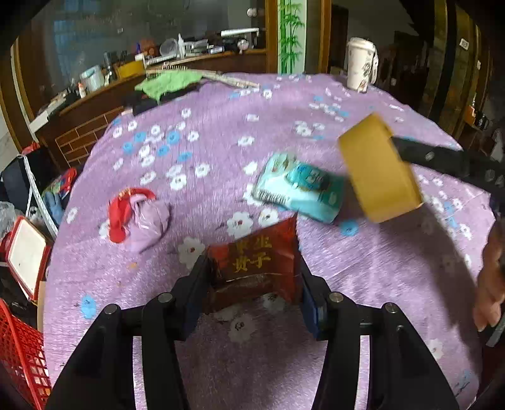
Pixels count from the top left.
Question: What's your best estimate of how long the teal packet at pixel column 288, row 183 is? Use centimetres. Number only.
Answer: 7.4

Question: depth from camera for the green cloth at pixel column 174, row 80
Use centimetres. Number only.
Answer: 36.2

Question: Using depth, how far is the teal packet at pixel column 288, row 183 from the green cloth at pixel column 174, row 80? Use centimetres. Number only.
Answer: 41.1

